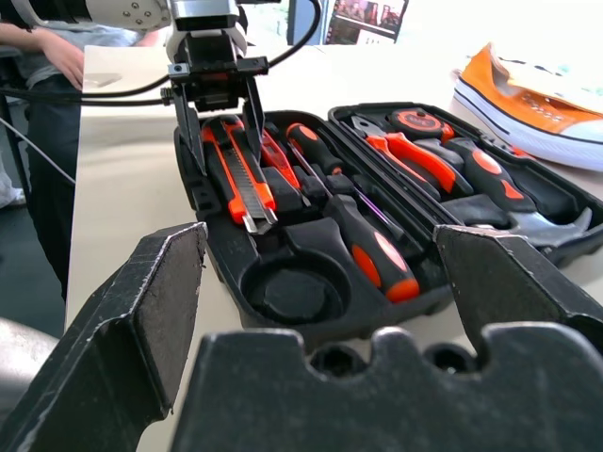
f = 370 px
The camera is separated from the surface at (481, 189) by 297 millimeters.
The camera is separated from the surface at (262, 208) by 228 millimeters.
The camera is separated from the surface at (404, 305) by 189 millimeters.
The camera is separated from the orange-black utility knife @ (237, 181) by 245 millimeters.
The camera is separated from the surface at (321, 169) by 301 millimeters.
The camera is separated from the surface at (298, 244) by 223 millimeters.
